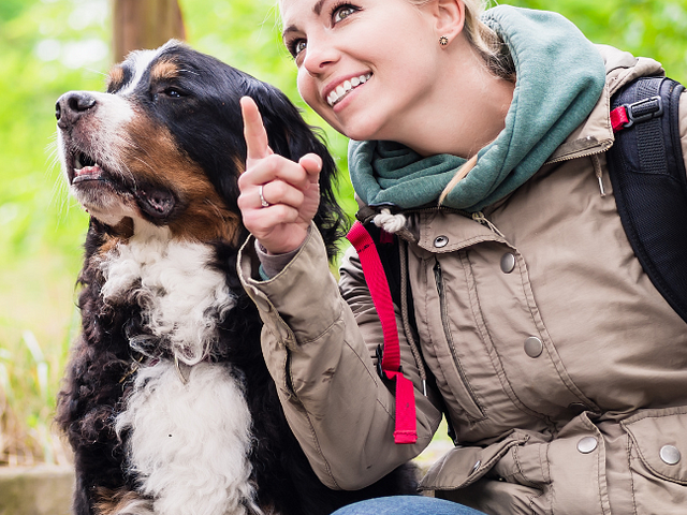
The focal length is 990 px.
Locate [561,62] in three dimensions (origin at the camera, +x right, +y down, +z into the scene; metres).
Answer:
(0.37, -0.33, 1.77)

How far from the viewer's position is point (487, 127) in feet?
6.29

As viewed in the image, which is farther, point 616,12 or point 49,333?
point 616,12

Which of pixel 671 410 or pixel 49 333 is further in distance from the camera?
pixel 49 333

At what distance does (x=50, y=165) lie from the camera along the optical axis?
211cm

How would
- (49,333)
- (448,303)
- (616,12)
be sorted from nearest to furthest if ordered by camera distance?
1. (448,303)
2. (49,333)
3. (616,12)

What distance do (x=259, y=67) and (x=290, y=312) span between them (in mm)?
3662

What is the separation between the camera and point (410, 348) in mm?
1949

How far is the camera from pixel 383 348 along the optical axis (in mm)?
1877

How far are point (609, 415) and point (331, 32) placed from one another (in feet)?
2.69

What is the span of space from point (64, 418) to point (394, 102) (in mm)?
934

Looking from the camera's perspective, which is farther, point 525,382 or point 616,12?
point 616,12

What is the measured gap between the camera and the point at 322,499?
75.4 inches

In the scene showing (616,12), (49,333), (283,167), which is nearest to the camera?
(283,167)

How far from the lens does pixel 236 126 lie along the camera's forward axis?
2.08 meters

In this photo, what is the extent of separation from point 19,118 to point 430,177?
8571 mm

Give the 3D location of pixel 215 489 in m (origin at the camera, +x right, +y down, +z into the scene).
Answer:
(-0.24, 0.44, 1.85)

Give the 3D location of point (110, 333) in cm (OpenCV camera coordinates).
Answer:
(-47, 15, 197)

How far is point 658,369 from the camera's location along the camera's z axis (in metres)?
1.71

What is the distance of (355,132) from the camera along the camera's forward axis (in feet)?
5.93

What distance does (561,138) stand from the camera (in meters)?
1.73

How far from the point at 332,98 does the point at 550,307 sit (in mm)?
533

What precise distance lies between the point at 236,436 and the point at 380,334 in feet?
1.13
